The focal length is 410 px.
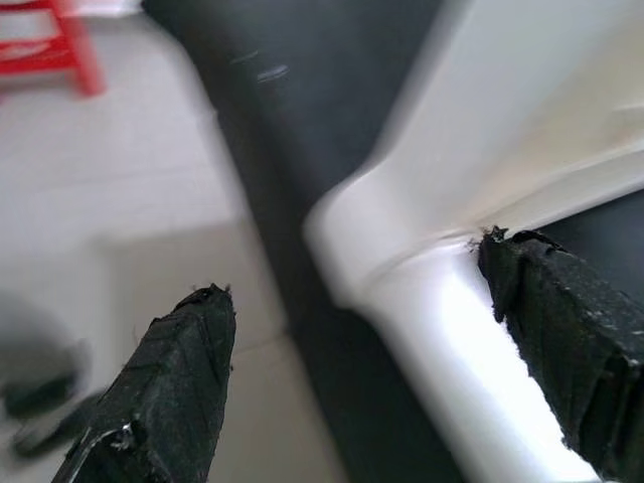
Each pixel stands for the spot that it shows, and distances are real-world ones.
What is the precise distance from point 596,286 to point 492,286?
0.028 m

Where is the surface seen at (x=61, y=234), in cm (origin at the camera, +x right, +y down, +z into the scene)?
(-55.5, -0.7, 85.0)

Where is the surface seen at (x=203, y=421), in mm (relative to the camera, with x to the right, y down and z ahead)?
(-24, 36, 80)

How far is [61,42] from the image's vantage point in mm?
970

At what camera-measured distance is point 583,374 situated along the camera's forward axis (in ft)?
0.226

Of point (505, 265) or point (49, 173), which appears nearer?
point (505, 265)

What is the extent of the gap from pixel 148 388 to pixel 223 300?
3.5 centimetres

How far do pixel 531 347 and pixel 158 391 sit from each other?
0.072 metres

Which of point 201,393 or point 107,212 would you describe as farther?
point 107,212

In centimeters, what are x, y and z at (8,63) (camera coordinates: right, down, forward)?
(-72.4, -40.0, 92.3)

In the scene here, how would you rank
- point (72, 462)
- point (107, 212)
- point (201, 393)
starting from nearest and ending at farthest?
point (72, 462)
point (201, 393)
point (107, 212)

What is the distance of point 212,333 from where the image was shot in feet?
0.292

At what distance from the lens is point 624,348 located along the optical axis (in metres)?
0.060

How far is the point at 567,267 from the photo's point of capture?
3.11 inches

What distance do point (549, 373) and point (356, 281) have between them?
0.273 feet

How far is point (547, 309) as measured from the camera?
0.077m

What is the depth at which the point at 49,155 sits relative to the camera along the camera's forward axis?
2.911ft

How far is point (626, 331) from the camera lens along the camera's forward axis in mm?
63

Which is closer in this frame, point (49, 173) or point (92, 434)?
point (92, 434)

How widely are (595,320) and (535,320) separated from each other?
0.054 ft

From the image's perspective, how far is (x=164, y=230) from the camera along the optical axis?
0.883 metres

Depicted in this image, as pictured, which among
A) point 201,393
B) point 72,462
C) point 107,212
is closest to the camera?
point 72,462
